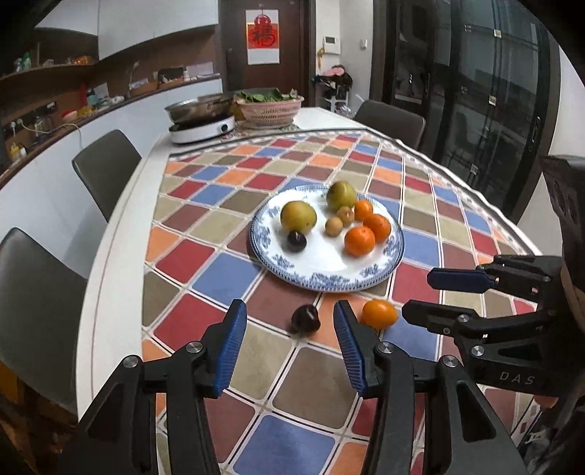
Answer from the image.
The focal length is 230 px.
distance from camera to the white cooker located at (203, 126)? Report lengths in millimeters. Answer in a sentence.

The white cooker located at (203, 126) appears at a camera distance of 609 mm.

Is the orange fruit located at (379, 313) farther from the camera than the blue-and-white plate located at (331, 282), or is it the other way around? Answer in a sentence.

Of the orange fruit located at (379, 313) and the blue-and-white plate located at (331, 282), the more remote from the camera is the blue-and-white plate.

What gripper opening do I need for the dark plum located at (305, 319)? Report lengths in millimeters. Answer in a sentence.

The dark plum located at (305, 319) has a width of 28 mm.

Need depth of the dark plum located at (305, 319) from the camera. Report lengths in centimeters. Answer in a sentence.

From where the picture was taken, the dark plum located at (305, 319) is about 20.2 cm away.

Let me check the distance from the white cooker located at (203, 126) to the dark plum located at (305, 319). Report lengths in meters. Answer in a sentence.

Taking depth into account, the white cooker located at (203, 126) and the dark plum located at (305, 319) are 0.679 m apart.

